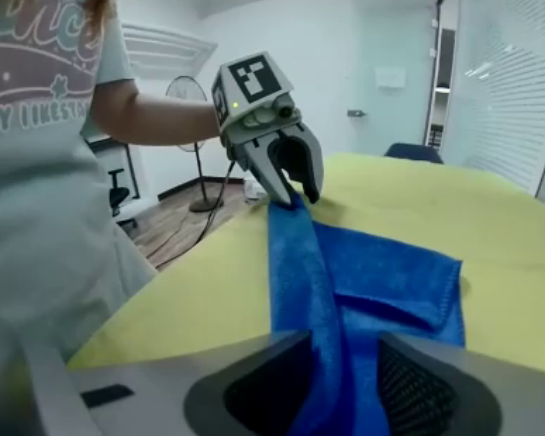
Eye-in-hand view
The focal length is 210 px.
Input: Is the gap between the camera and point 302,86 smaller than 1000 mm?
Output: no
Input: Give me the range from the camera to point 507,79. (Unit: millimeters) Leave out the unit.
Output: 365
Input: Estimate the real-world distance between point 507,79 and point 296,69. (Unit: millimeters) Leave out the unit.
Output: 2268
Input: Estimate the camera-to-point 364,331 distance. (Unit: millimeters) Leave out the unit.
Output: 116
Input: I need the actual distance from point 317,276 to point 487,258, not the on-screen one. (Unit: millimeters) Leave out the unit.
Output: 180
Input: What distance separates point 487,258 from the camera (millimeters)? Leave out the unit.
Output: 138
